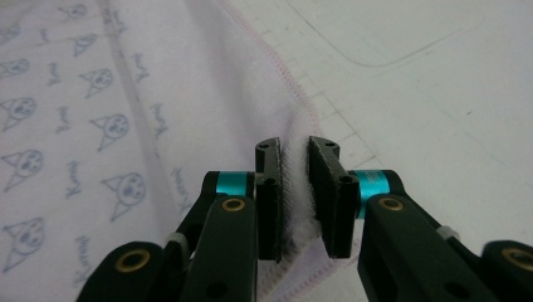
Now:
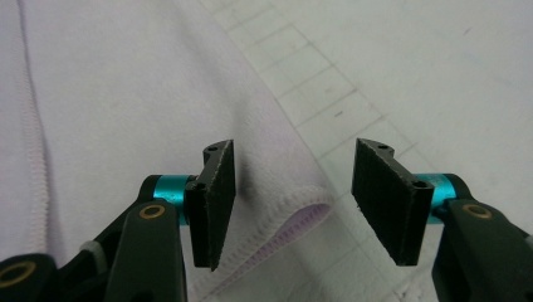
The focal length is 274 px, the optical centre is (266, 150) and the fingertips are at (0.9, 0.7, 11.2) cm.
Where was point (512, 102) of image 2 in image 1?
[504, 180]
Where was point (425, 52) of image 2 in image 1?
[433, 128]
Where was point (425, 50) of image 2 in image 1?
[433, 127]
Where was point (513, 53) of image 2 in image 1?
[507, 136]
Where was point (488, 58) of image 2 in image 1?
[485, 138]
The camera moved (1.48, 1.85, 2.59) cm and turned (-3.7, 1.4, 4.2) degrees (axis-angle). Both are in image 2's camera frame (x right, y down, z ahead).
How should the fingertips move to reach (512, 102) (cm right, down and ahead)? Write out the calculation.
In image 1: (504, 180)
Lens distortion: small
With the camera's turn undone = (504, 180) rotated by (3.7, -1.4, -4.2) degrees = (493, 145)
Shift in y = 145 − 102 = 43 px
Pixels from centre = 145 − 150 = -5 px
Depth = (focal length × move down − pixels from centre × move ahead) ÷ shift = (274 × 1.85 − (-5) × 2.59) ÷ 43 = (506.9 − (-12.95)) ÷ 43 = 519.85 ÷ 43 = 12.1 cm
Right of the camera = (x − centre x) × depth ÷ focal length = (512 − 266) × 12.1 ÷ 274 = 10.9 cm
Down from the camera = (y − centre y) × depth ÷ focal length = (102 − 150) × 12.1 ÷ 274 = -2.1 cm
Offset = (right, down, depth) − fingertips = (10.9, -2.1, 12.1) − (0.9, 0.7, 11.2) = (10.0, -2.8, 0.9) cm
Between the fingers? no
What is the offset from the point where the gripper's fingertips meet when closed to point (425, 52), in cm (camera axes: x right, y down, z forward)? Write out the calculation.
In image 1: (433, 128)
Lens distortion: small
With the camera's turn undone = (433, 128) rotated by (3.7, -1.4, -4.2) degrees = (423, 99)
Shift in y = 99 − 52 = 47 px
Pixels from centre = 99 − 150 = -51 px
Depth = (focal length × move down − pixels from centre × move ahead) ÷ shift = (274 × 1.85 − (-51) × 2.59) ÷ 47 = (506.9 − (-132.09)) ÷ 47 = 638.99 ÷ 47 = 13.6 cm
Right of the camera = (x − centre x) × depth ÷ focal length = (425 − 266) × 13.6 ÷ 274 = 7.9 cm
Down from the camera = (y − centre y) × depth ÷ focal length = (52 − 150) × 13.6 ÷ 274 = -4.9 cm
Offset = (right, down, depth) − fingertips = (7.9, -4.9, 13.6) − (0.9, 0.7, 11.2) = (7.0, -5.6, 2.4) cm
Between the fingers? no
